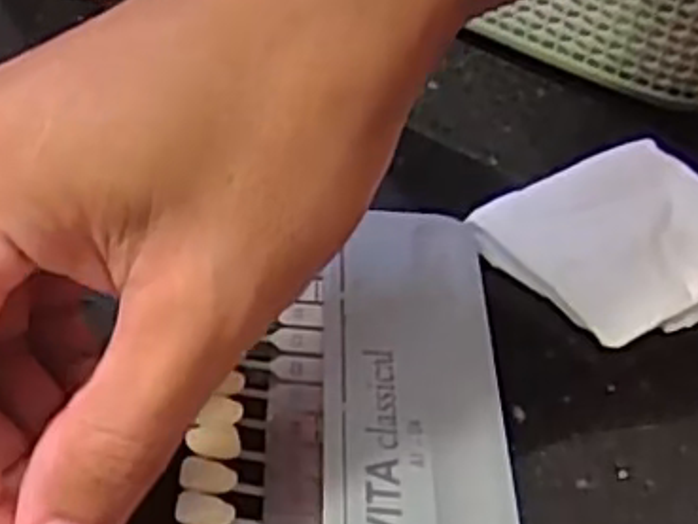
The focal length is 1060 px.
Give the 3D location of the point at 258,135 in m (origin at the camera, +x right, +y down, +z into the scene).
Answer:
(-0.015, -0.020, 0.170)

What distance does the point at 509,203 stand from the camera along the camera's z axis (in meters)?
0.283

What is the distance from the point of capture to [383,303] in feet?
0.835

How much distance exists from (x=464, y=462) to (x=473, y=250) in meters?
0.069

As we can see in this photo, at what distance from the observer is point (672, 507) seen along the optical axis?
22.9 centimetres

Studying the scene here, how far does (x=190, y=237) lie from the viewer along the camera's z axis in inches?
6.68

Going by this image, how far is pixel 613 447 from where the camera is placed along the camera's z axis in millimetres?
239

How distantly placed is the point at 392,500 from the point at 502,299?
0.076 meters

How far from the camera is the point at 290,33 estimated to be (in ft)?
0.573

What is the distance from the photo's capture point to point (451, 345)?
0.815ft

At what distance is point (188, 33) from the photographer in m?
0.172

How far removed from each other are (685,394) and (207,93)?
140 mm

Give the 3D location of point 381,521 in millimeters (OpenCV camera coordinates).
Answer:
(5, 51, 211)

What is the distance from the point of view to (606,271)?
0.878 feet

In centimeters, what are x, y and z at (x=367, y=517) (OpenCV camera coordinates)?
(0.3, 5.0, 21.1)
